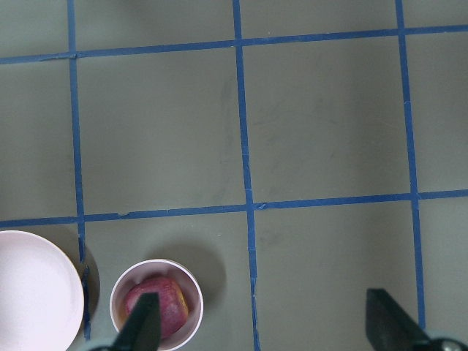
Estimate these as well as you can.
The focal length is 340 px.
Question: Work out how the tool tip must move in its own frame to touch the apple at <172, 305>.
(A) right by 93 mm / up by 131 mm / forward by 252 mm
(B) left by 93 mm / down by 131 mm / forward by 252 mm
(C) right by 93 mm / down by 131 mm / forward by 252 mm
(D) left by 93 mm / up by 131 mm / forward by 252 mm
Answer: (B)

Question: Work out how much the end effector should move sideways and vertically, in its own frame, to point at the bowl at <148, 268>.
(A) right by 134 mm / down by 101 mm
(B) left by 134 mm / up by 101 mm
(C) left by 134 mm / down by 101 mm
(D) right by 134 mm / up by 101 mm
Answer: (C)

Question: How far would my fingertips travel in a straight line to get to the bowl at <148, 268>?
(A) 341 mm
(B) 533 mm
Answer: (A)

